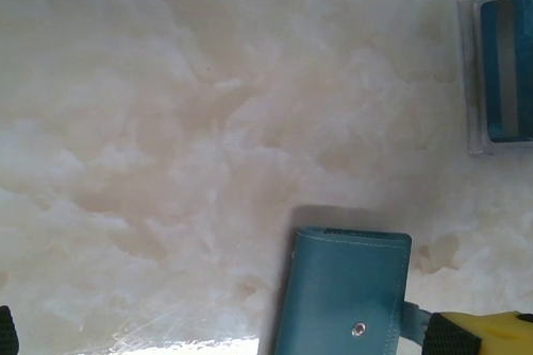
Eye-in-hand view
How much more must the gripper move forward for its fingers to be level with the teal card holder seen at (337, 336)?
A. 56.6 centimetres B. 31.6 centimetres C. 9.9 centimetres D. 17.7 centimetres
C
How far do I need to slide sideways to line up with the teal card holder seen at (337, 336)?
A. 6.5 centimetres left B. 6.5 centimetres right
B
